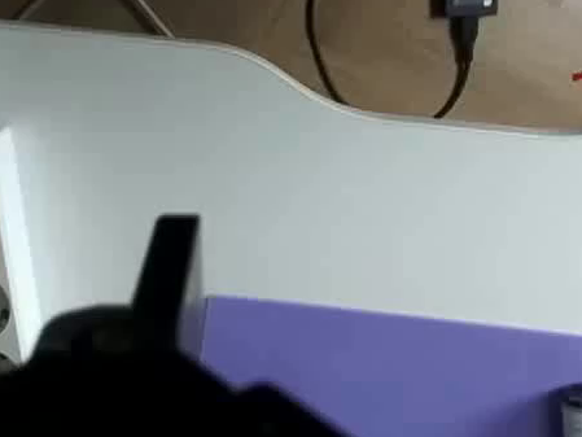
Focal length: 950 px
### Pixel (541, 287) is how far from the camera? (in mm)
536 millimetres

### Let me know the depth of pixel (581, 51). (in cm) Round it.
125 centimetres

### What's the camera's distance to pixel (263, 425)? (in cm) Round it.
9 centimetres

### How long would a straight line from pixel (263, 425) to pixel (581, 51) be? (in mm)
1248 millimetres

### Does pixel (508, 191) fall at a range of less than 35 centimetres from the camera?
no

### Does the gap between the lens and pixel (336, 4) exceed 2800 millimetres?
no

